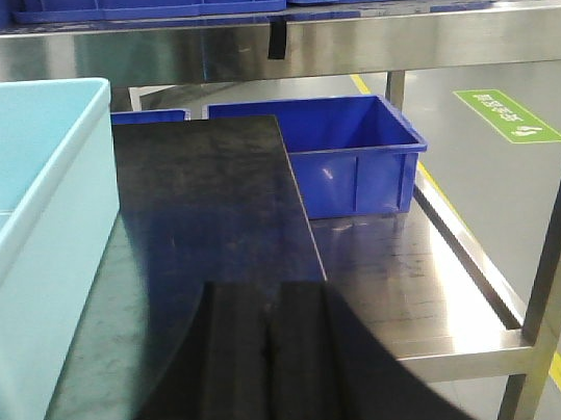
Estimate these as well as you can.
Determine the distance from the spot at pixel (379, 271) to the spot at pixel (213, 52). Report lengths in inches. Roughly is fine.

25 inches

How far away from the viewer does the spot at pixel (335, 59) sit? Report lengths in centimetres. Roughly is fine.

54 centimetres

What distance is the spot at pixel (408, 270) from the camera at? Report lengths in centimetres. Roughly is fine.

102 centimetres

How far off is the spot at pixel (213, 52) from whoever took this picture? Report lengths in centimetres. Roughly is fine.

52 centimetres

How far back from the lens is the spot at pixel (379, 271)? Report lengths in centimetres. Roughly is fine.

102 centimetres

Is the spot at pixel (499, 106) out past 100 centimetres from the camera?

yep

